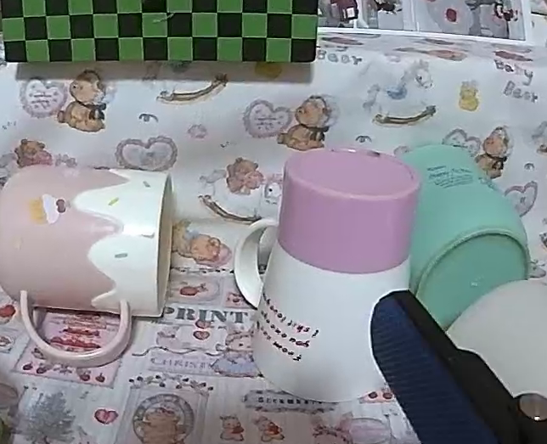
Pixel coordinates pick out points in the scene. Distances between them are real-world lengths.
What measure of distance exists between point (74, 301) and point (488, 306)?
8.10 inches

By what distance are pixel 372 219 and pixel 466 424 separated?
0.468 feet

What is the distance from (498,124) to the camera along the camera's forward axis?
32.7 cm

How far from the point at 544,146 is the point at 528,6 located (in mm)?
154

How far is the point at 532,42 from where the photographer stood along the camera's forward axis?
40.9 centimetres

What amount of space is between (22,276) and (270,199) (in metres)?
0.161

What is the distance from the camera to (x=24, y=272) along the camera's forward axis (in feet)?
0.825

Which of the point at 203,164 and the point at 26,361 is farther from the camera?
the point at 203,164

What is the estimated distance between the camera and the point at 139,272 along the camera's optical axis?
10.07 inches

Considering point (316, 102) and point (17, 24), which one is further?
point (316, 102)

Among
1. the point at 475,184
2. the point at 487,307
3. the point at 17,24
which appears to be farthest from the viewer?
the point at 475,184

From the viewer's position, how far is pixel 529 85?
0.317 metres

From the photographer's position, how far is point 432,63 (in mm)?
307

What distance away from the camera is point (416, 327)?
10.2 centimetres

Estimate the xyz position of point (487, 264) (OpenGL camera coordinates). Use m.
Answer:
(0.119, -0.026, -0.271)

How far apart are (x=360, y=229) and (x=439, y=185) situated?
0.318ft

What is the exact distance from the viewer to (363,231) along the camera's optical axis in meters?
0.218

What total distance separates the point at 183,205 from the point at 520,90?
239mm

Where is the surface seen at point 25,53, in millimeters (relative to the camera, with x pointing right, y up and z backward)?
(-135, 92, -253)

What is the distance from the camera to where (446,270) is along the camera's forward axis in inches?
10.60

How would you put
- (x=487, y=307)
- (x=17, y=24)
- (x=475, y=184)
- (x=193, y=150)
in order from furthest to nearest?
1. (x=193, y=150)
2. (x=475, y=184)
3. (x=17, y=24)
4. (x=487, y=307)

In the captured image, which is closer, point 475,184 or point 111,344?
point 111,344

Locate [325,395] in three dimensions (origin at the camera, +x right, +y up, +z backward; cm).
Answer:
(2.9, -8.6, -25.0)
